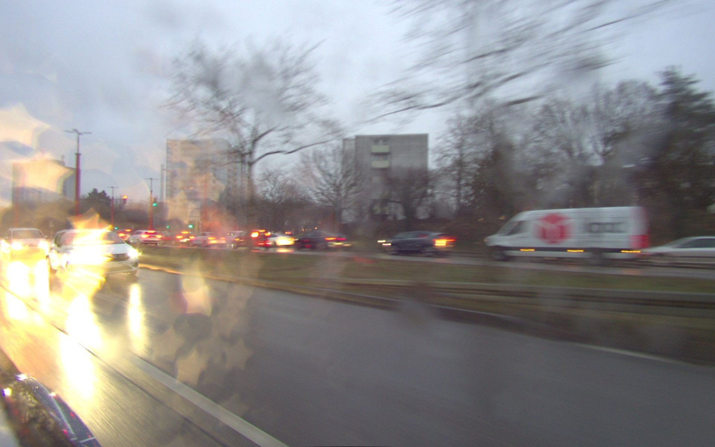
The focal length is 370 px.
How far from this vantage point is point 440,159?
169ft

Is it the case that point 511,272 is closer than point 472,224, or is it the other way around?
point 511,272

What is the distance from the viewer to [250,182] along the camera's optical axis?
60.6 feet

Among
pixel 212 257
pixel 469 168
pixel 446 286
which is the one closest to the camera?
pixel 446 286

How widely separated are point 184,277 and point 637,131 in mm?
34902

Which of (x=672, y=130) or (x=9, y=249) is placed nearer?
(x=9, y=249)

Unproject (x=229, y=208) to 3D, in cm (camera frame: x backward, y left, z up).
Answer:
(-6255, 2058, 224)

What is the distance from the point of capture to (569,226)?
17.5m

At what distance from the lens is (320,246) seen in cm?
2882

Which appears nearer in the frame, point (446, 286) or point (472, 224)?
point (446, 286)

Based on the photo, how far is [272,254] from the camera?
20.3m

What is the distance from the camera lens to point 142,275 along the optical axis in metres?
12.2

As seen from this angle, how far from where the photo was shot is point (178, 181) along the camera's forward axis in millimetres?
59377

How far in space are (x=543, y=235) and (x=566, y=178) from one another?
17.7 m

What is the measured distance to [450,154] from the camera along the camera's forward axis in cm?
5375

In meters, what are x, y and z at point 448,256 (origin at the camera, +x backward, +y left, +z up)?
(-22.90, -5.97, -2.04)

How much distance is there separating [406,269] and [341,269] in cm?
249

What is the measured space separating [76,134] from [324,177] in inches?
1149

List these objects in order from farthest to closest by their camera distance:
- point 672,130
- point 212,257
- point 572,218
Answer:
point 672,130 > point 212,257 > point 572,218

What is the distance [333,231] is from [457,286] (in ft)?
125

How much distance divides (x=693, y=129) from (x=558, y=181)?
31.6ft

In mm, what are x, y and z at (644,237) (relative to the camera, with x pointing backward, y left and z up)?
(-15780, -12404, -621)

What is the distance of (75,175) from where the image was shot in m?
42.8
